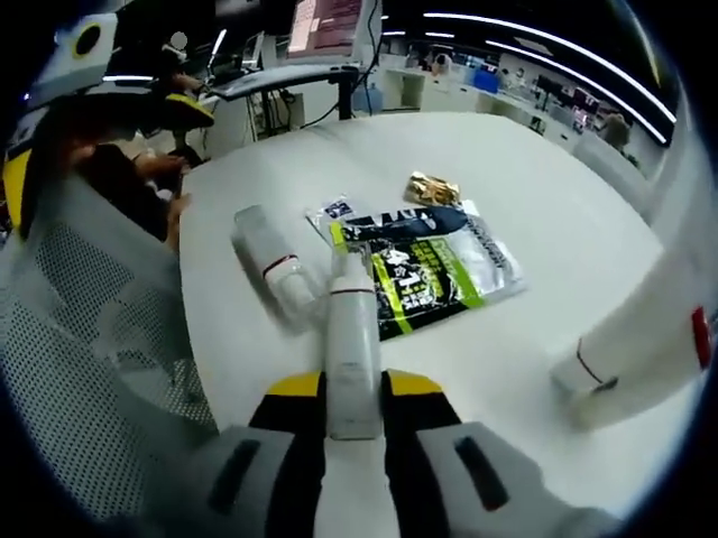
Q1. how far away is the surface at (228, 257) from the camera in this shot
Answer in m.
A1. 0.193

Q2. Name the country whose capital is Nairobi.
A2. Nairobi is the capital of Kenya.

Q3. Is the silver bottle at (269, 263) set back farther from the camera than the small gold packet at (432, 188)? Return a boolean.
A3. False

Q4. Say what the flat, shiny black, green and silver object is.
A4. It is a plastic packet with printed labelling.

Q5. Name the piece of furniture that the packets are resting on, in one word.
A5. Table

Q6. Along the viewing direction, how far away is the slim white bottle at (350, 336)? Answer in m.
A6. 0.118

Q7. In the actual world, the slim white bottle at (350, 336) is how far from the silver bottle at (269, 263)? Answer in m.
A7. 0.075

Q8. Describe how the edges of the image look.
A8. The edges are dark and curved, as though seen through a fisheye lens.

